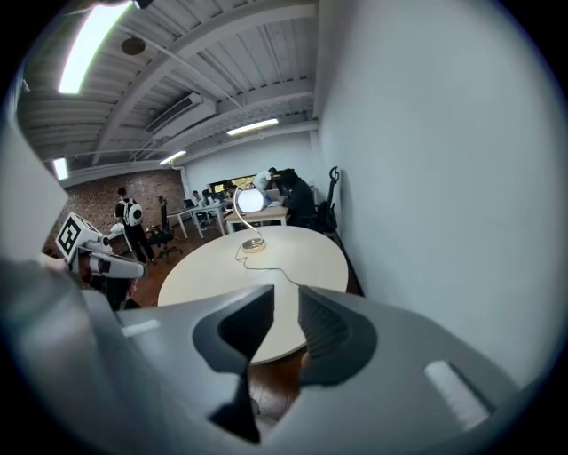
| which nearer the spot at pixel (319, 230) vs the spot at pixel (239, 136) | the spot at pixel (319, 230) |
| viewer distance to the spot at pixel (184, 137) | 116.1 in |
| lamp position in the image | (249, 202) |
